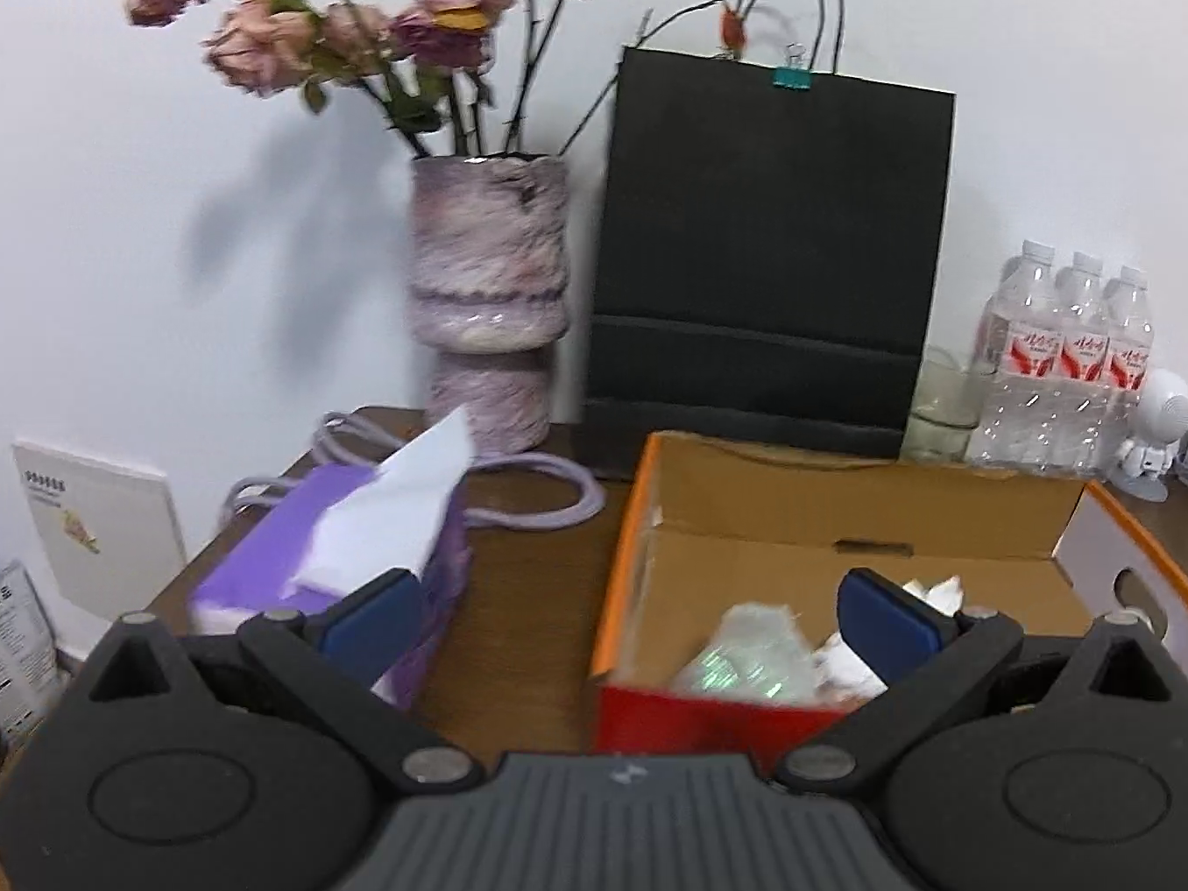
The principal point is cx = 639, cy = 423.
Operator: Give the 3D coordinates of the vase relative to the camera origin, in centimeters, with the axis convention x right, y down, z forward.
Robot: (-10.5, -9.0, 46.2)
